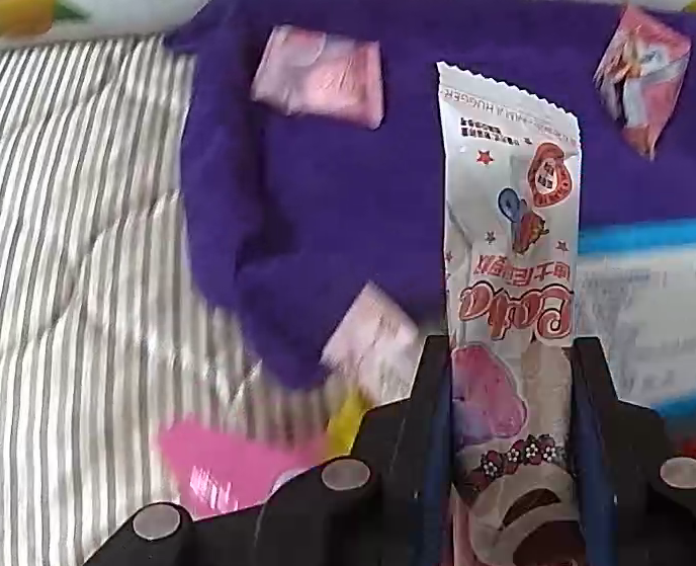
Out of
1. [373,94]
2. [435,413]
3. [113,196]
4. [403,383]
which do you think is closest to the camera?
[435,413]

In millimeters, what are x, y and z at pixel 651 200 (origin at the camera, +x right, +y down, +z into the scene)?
(171, -45, 319)

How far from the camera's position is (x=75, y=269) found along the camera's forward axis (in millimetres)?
288

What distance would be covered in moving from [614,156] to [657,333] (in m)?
0.16

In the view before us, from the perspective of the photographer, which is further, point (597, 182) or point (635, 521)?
point (597, 182)

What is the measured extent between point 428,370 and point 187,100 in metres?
0.29

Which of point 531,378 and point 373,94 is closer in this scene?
point 531,378

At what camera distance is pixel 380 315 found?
23.4 centimetres

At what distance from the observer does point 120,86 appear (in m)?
0.35

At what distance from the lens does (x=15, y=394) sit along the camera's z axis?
25.2 cm

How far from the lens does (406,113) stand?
0.34 metres

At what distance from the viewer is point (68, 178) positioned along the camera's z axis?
314 mm

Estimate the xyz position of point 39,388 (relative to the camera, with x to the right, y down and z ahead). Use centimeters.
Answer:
(-14.1, 5.0, 25.4)

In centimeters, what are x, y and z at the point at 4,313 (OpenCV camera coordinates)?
(-17.0, 2.0, 27.2)

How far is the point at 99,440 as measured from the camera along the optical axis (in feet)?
0.80

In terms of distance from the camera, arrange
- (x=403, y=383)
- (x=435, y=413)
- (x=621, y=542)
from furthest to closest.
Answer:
(x=403, y=383), (x=435, y=413), (x=621, y=542)

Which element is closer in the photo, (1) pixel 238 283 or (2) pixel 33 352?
(1) pixel 238 283

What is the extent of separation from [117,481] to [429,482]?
0.636ft

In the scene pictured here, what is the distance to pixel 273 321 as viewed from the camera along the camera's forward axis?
245 millimetres

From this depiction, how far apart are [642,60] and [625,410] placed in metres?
0.30

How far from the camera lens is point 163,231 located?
30.1 cm

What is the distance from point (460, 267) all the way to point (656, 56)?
0.959 ft

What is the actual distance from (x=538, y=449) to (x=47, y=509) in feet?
0.70
